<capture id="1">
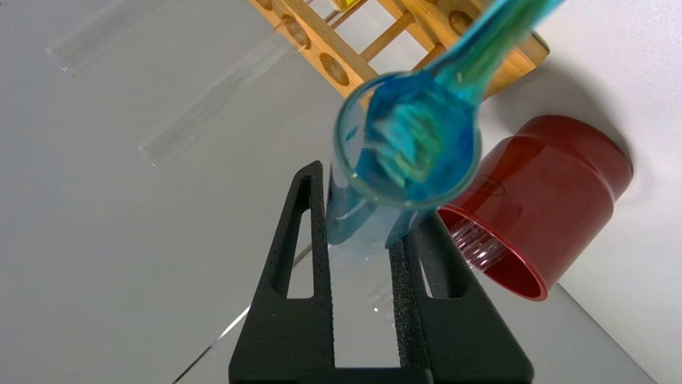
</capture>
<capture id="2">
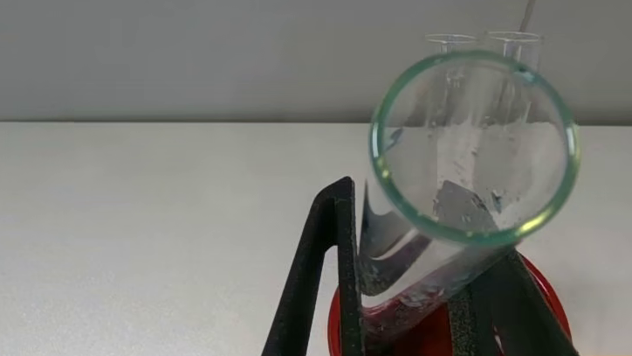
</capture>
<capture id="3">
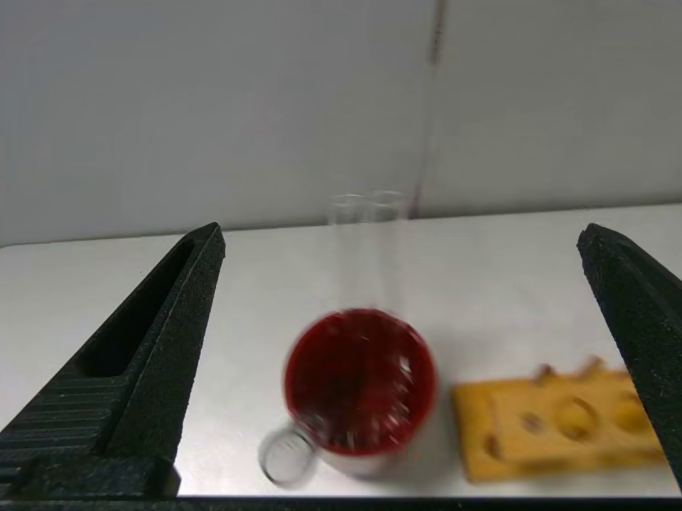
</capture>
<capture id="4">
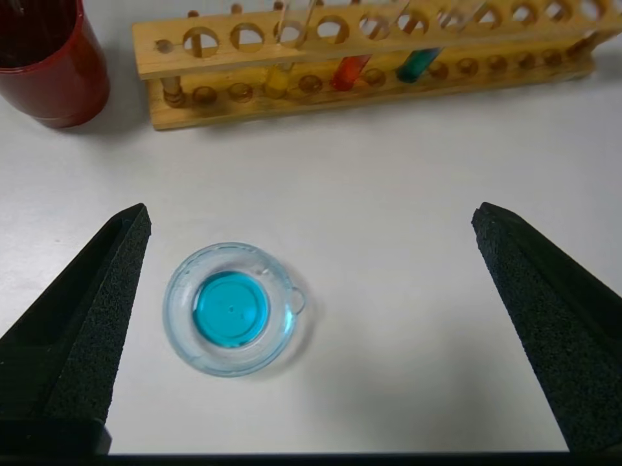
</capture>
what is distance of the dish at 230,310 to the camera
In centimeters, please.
31.6 cm
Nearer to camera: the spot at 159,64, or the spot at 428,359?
the spot at 159,64
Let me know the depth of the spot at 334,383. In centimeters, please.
32.2 cm
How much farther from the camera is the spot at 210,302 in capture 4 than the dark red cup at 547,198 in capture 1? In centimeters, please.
9.3 cm
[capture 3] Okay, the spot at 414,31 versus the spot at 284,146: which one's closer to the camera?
the spot at 414,31
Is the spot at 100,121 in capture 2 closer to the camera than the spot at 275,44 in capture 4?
no
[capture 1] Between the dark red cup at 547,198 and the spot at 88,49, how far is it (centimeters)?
44.0 cm
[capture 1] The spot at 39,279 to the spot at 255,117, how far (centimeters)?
26.8 cm
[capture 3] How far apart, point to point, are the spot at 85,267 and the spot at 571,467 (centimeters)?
41.1 cm
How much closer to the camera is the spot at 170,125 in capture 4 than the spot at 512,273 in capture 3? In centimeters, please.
5.0 cm
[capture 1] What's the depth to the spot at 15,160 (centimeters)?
37.8 cm
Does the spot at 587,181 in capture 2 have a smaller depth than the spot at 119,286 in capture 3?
yes
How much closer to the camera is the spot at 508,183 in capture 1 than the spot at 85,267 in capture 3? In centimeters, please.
18.1 cm
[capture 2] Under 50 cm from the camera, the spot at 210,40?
yes
